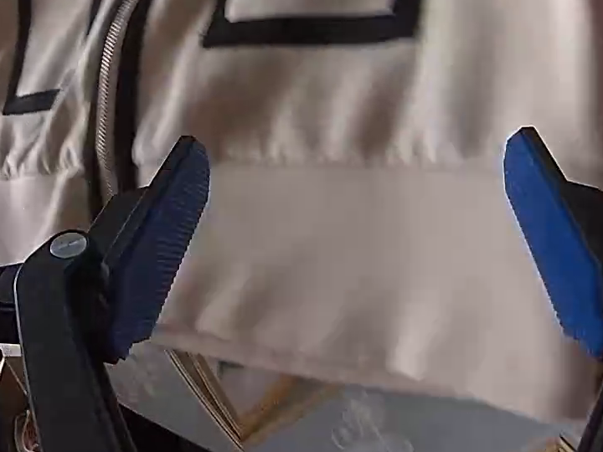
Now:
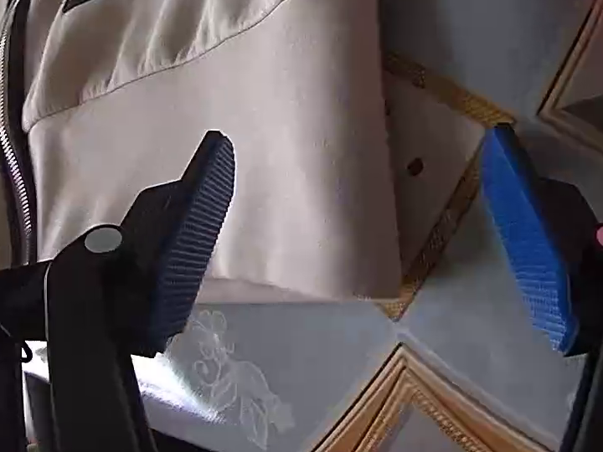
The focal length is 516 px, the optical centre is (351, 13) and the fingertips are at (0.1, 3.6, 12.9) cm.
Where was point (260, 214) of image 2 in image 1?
[468, 339]
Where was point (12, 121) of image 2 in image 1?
[117, 149]
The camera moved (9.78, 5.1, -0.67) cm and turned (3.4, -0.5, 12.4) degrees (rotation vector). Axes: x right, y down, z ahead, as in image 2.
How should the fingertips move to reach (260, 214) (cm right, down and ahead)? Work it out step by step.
In image 1: (468, 339)
Lens distortion: too large to triangulate
Estimated depth ≈ 15.3 cm
Right of the camera ≈ -2.9 cm
Down from the camera ≈ 6.4 cm
Offset = (right, down, depth) − fingertips = (-2.9, 6.4, 15.3) − (0.1, 3.6, 12.9) = (-3.0, 2.8, 2.4) cm
Between the fingers? no
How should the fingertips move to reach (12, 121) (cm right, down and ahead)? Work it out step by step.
In image 1: (117, 149)
Lens distortion: too large to triangulate
Estimated depth ≈ 25.8 cm
Right of the camera ≈ -20.6 cm
Down from the camera ≈ 6.5 cm
Offset = (right, down, depth) − fingertips = (-20.6, 6.5, 25.8) − (0.1, 3.6, 12.9) = (-20.7, 2.9, 12.9) cm
Between the fingers? no
